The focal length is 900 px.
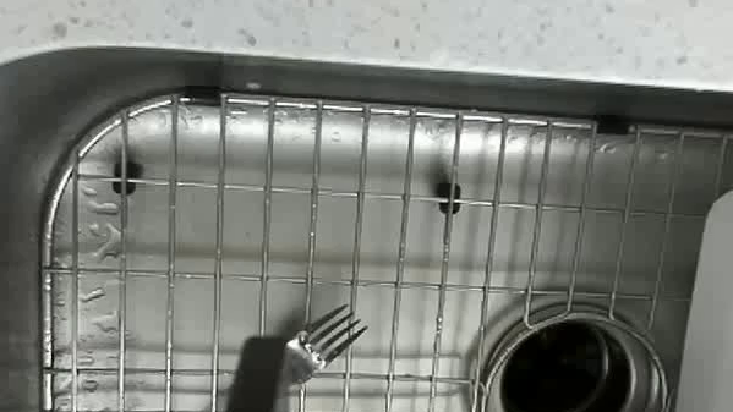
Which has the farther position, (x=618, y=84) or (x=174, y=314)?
(x=174, y=314)

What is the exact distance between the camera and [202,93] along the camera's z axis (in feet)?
1.647

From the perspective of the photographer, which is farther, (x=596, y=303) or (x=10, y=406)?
(x=596, y=303)

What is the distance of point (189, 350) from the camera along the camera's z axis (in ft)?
1.773

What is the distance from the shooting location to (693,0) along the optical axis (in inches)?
12.05

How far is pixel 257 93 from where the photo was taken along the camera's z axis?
1.660 feet

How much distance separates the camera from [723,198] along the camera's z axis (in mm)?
524

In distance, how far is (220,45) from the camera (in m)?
0.292

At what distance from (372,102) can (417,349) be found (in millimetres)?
158

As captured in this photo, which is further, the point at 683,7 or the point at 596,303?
the point at 596,303

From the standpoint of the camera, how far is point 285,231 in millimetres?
532

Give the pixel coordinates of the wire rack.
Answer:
[269,186]

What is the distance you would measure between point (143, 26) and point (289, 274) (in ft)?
0.884

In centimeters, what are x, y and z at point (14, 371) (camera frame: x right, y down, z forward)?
(-20.1, 9.4, 50.4)

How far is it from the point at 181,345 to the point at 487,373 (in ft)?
0.632

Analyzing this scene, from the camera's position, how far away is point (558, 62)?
0.998ft

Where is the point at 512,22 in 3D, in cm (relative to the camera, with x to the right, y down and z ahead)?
(4.8, -6.0, 30.0)

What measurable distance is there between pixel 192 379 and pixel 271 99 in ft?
0.586
